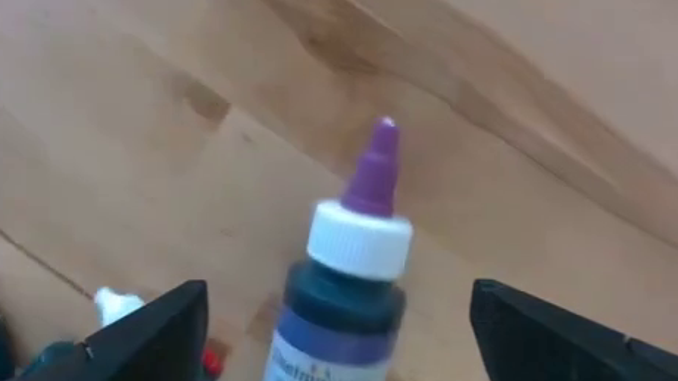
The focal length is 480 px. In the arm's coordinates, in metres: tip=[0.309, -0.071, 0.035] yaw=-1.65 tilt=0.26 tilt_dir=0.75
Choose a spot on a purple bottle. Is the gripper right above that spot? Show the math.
Purple bottle: at (343, 300)
Where the gripper would land: (360, 279)
Offset right in the picture ≈ -0.005 m
Offset up in the picture ≈ -0.005 m
Picture right, in the arm's axes = (cos(yaw), sin(yaw)) = (cos(-1.65), sin(-1.65)) = (-0.079, -0.997)
Picture up, in the arm's axes = (-sin(yaw), cos(yaw)) = (0.997, -0.079)
Move = offset right · picture right + offset up · picture up = -0.005 · (-0.079, -0.997) + (-0.005) · (0.997, -0.079) = (-0.005, 0.005) m
Goal = tip + move = (0.309, -0.071) + (-0.005, 0.005) = (0.304, -0.066) m
Distance to move = √((-0.005)² + 0.005²) = 0.007 m
Lined up (within 0.02 m)? 0.007 < 0.02, so yes
